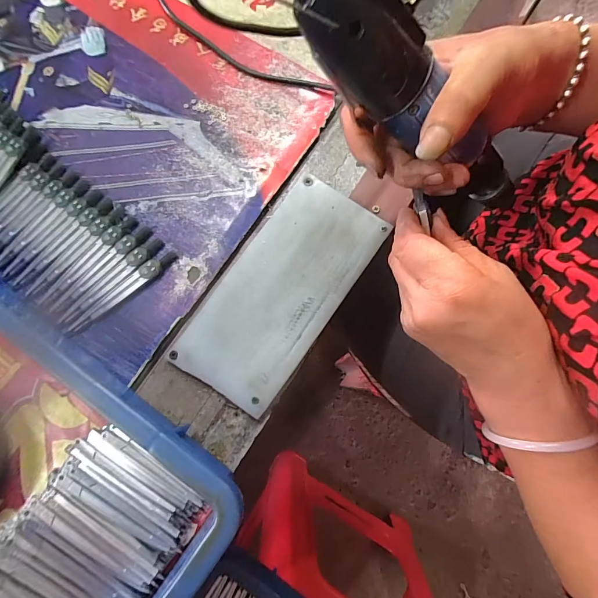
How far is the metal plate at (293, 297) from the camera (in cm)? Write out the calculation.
Edges: (346, 195), (212, 389)
Real span ≈ 20.2 cm
Span in pixels = sqrt((346 - 212)^2 + (389 - 195)^2) = 236 px
Focal length ≈ 350 px
Depth = focal length * real span / span in pixels = 350 * 20.2 / 236 = 30.0 cm
